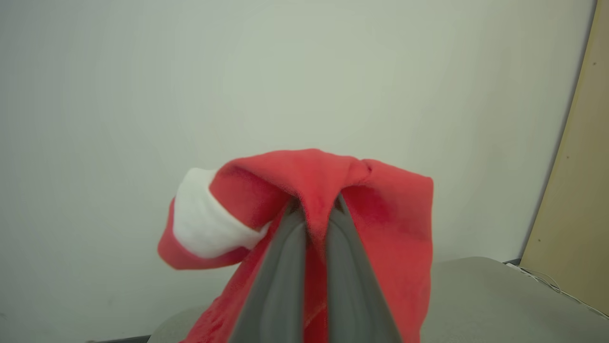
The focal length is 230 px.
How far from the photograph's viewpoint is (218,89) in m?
0.583

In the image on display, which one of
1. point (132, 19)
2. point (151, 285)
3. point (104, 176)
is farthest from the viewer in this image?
point (151, 285)

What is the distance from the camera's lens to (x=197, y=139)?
608 mm

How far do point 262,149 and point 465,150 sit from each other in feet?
2.311

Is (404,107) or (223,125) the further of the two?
(404,107)

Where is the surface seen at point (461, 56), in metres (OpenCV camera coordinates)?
(0.485, -0.414, 0.716)

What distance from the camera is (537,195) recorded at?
98.4 cm

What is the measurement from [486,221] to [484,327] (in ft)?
1.961

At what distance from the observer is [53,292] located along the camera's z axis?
613 mm

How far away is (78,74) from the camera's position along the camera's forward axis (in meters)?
0.501

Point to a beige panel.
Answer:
[575,190]

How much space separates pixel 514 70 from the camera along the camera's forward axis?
0.777 meters

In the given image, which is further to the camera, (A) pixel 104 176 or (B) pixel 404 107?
(B) pixel 404 107

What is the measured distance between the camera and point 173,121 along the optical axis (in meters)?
0.582

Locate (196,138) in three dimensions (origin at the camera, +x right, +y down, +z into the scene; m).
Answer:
(-0.284, -0.132, 0.607)

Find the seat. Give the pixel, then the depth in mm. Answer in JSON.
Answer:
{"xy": [499, 295], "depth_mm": 596}

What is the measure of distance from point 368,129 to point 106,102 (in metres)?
0.681

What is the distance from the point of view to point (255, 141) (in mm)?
645

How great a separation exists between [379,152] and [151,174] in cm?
65.5
